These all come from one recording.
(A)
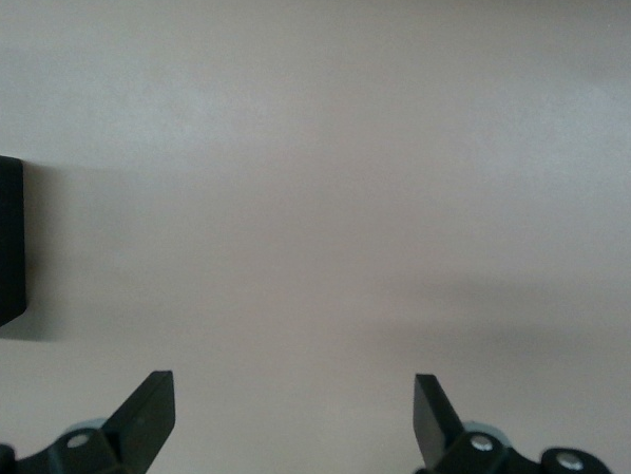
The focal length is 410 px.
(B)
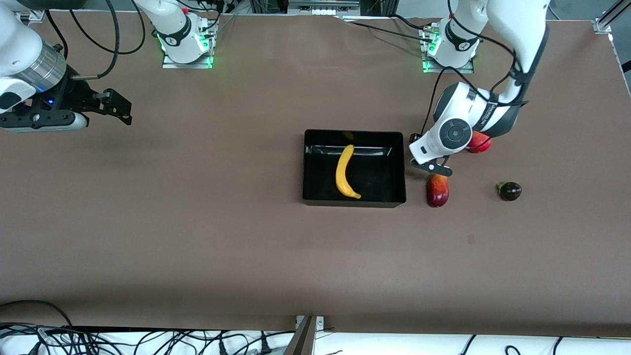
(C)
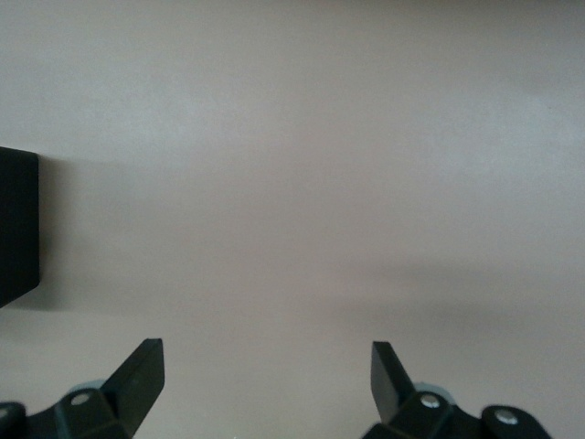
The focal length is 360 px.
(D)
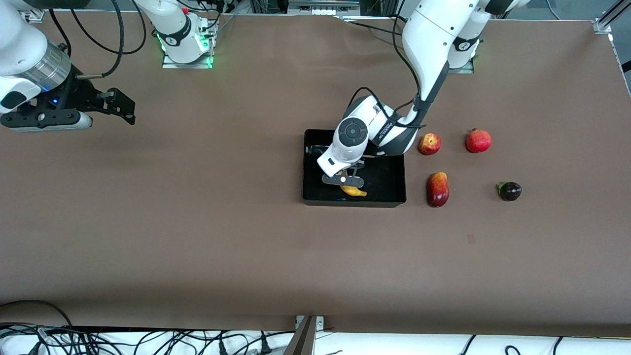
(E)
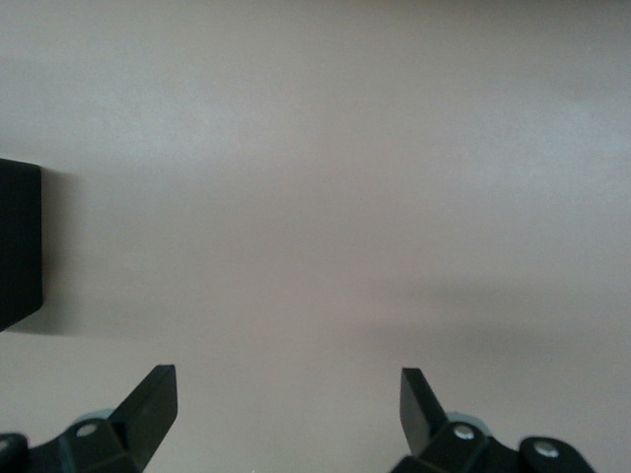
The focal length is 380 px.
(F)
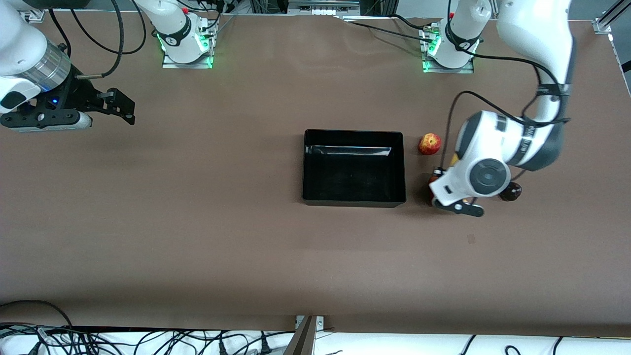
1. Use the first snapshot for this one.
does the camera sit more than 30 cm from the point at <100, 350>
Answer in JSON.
{"answer": true}
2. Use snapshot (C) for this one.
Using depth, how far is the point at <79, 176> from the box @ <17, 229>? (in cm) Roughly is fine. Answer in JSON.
{"answer_cm": 11}
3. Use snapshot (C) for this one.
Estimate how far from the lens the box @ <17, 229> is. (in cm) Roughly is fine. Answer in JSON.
{"answer_cm": 51}
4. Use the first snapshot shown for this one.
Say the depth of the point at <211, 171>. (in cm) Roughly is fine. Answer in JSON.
{"answer_cm": 56}
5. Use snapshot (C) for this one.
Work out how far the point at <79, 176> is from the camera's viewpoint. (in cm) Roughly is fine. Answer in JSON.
{"answer_cm": 56}
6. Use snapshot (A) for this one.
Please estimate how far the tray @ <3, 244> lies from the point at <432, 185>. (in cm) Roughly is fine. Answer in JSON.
{"answer_cm": 57}
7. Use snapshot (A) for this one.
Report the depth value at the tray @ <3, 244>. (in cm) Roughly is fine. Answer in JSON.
{"answer_cm": 53}
